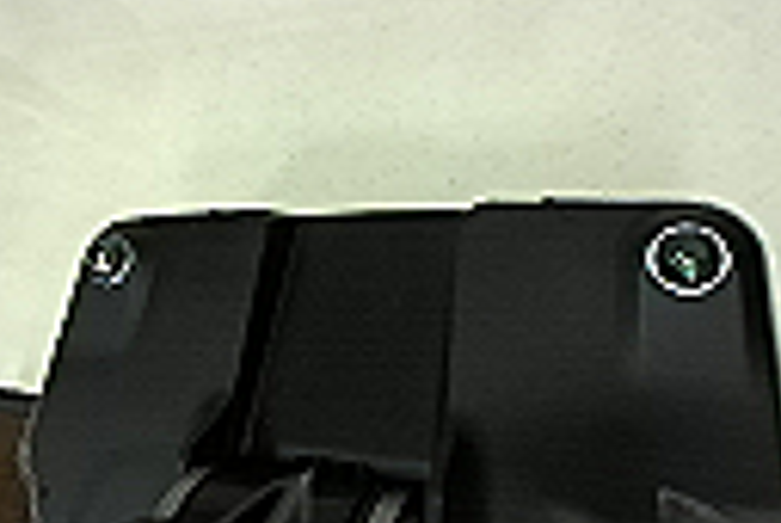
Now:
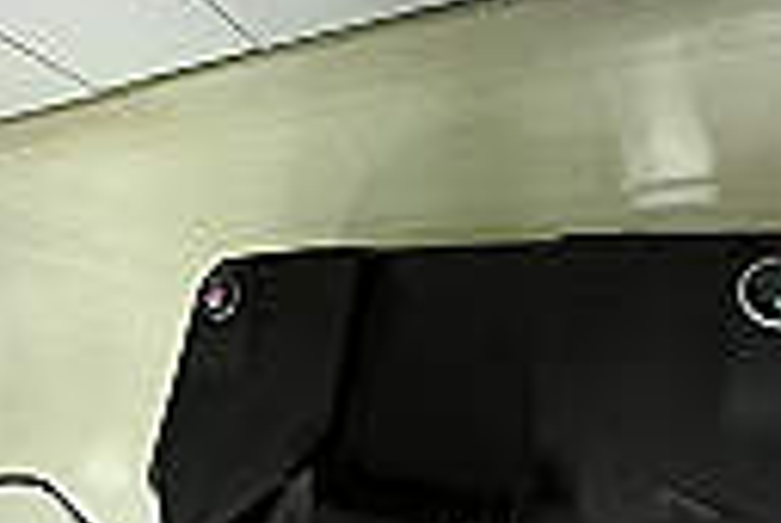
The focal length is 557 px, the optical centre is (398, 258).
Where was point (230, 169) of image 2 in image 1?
[126, 128]
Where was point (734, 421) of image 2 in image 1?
[640, 385]
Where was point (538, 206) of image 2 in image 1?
[454, 179]
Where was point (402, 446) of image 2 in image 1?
[311, 420]
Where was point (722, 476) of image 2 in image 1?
[627, 439]
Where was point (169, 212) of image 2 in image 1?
[53, 173]
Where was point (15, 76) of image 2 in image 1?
out of view
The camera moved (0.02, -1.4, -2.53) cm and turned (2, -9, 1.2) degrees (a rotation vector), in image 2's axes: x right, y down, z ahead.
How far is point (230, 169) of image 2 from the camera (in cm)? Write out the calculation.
Match in image 1: (126, 128)
Lens distortion: small
Corrected for the turn = (126, 128) rotated by (-2, 9, -1.2) degrees = (227, 160)
Shift in y = 160 − 169 = -9 px, too small to triangulate
Depth ≈ 110.4 cm
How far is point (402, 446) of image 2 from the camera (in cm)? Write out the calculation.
Match in image 1: (311, 420)
Lens distortion: small
Corrected for the turn = (311, 420) rotated by (-2, 9, -1.2) degrees = (402, 440)
Shift in y = 440 − 446 = -6 px, too small to triangulate
Depth ≈ 50.9 cm
